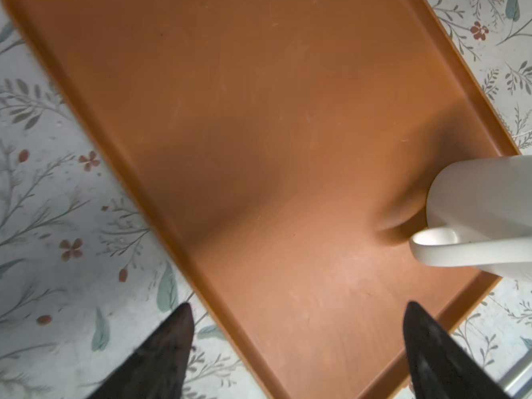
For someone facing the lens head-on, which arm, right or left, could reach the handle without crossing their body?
left

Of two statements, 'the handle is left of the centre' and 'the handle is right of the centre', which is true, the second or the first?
the second

